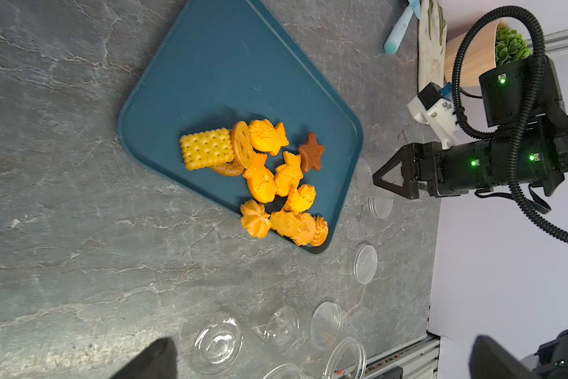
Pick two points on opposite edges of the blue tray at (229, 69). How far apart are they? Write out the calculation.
Physical span ≈ 30.9 cm
Edges: (156, 51), (357, 158)
Span in pixels = √((357 − 156)² + (158 − 51)²) = 228 px
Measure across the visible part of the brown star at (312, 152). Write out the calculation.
Physical span ≈ 4.7 cm
Edges: (309, 133), (315, 169)
Span in pixels = √((315 − 309)² + (169 − 133)²) = 36 px
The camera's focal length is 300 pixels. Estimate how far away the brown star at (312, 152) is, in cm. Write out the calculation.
Depth = focal length × physical span / span in pixels = 300 × 4.7 / 36 = 39.2 cm
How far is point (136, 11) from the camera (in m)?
0.26
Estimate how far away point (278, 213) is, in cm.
35.7
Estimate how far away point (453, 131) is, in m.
0.38
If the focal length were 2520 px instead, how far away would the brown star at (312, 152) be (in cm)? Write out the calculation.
Depth = focal length × physical span / span in pixels = 2520 × 4.7 / 36 = 329.0 cm
